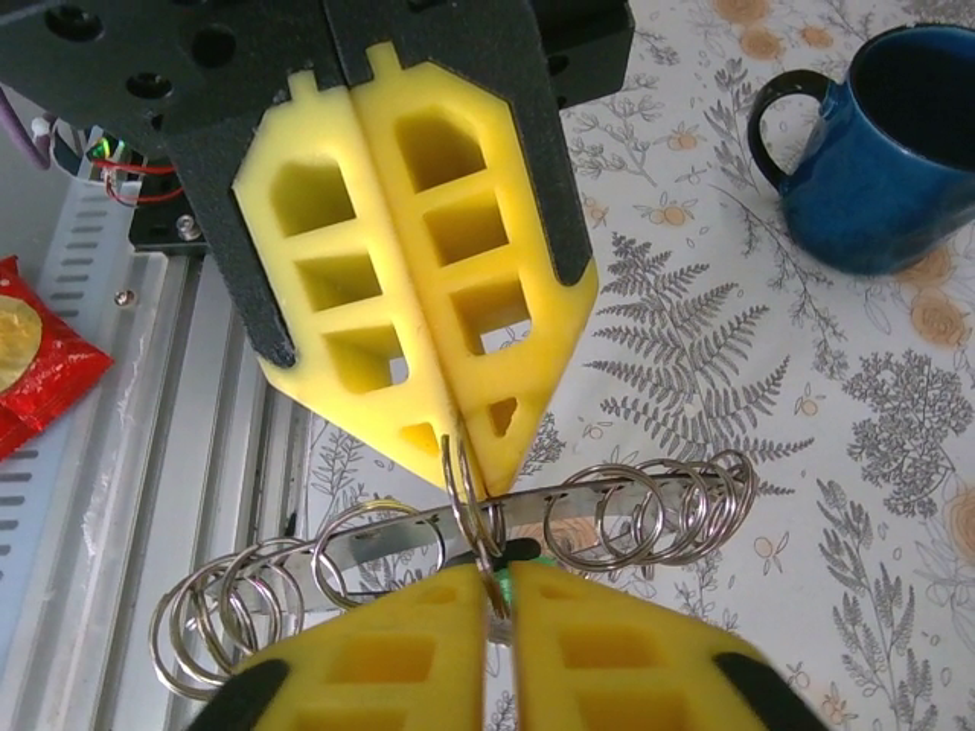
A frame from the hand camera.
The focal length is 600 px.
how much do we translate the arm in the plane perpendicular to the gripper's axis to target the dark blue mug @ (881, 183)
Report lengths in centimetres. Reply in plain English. You'd go 17.2 cm to the right and 3.5 cm up.
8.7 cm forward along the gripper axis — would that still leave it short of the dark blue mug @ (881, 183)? Yes
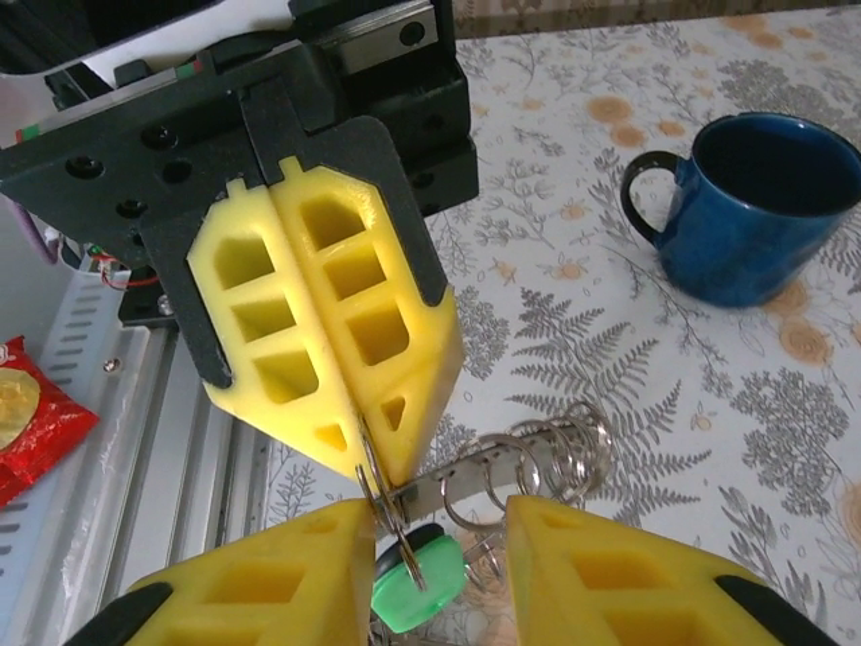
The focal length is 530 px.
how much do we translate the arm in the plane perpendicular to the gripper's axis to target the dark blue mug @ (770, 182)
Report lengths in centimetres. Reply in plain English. You'd go 21.1 cm to the right and 1.4 cm up.
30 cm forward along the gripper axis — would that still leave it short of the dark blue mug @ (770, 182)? No
